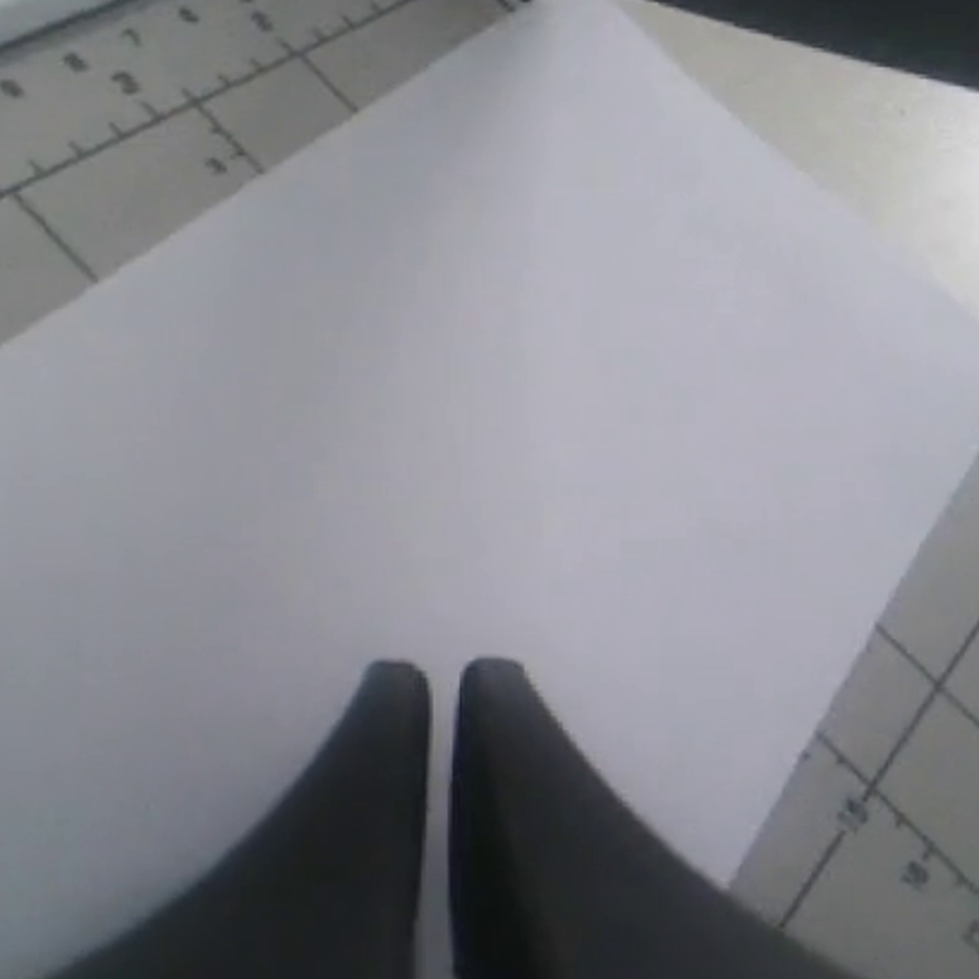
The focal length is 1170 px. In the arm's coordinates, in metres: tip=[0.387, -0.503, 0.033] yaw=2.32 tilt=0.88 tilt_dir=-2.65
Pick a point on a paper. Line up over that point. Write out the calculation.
Paper: pixel (417, 372)
Going straight down, the gripper lands at: (436, 831)
Gap right in the image ≈ -0.002 m
Gap up in the image ≈ 0.062 m
Image right, in the arm's axes = (cos(yaw), sin(yaw)) = (cos(2.32), sin(2.32)) = (-0.681, 0.732)
Image up, in the arm's axes = (-sin(yaw), cos(yaw)) = (-0.732, -0.681)
Move = gap right * image right + gap up * image up = -0.002 * (-0.681, 0.732) + 0.062 * (-0.732, -0.681) = (-0.044, -0.044) m
Goal = tip + move = (0.387, -0.503) + (-0.044, -0.044) = (0.343, -0.547) m
Length of the move = sqrt((-0.044)^2 + (-0.044)^2) = 0.062 m
Already lined up (within 0.02 m)? 0.062 >= 0.02, so no
